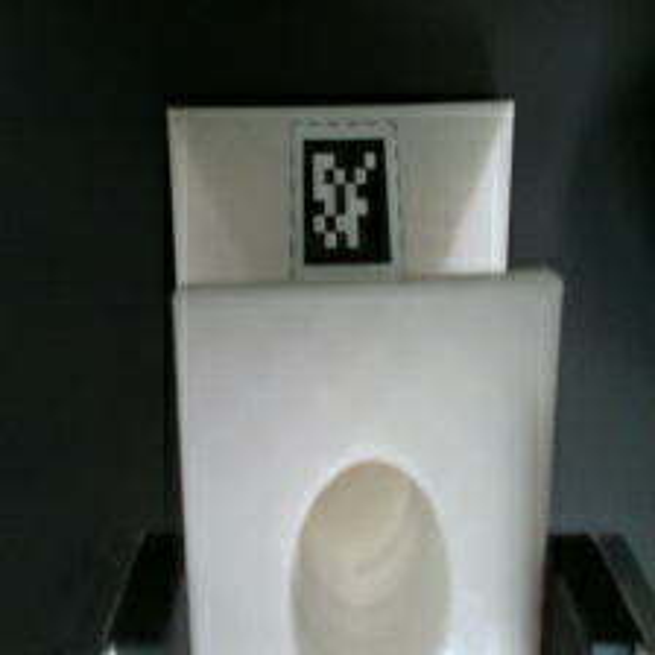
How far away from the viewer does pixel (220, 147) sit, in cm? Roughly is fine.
Maybe 10 centimetres.
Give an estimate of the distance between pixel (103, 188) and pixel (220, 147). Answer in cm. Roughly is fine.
Around 4 centimetres.
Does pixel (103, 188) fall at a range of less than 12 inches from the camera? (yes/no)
yes
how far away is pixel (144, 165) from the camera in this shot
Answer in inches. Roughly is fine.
5 inches or so.
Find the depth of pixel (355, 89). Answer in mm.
Close to 125 millimetres.
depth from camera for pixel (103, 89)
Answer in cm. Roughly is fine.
Maybe 12 centimetres.
